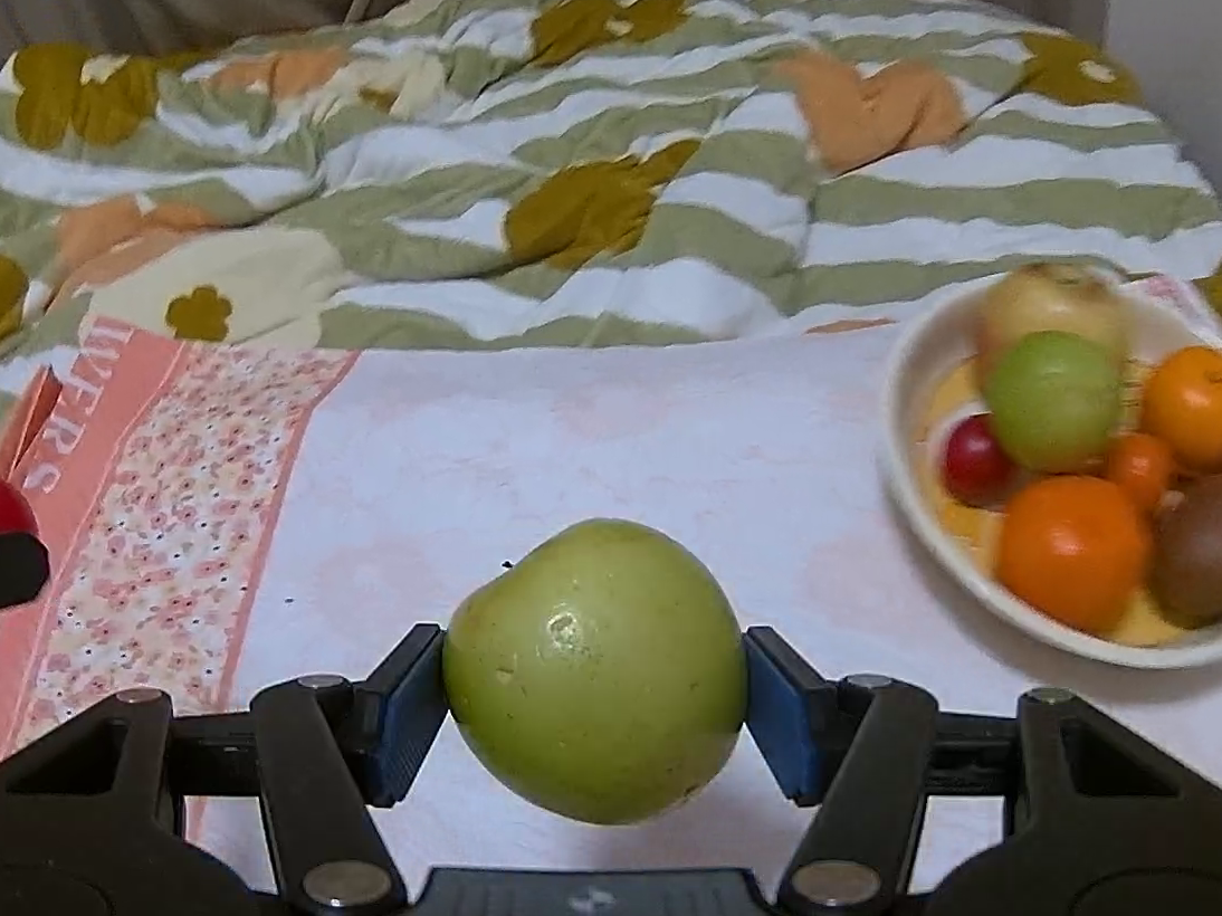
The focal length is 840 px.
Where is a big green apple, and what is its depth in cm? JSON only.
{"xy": [594, 669], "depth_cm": 11.8}
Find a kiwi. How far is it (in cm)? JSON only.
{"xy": [1220, 551], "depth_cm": 23.8}
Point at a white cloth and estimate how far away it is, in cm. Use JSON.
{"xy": [576, 451], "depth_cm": 35.5}
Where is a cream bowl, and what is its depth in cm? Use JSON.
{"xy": [912, 485], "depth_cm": 28.2}
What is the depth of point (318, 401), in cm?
40.2
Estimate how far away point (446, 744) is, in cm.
27.8
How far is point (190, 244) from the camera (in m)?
0.754
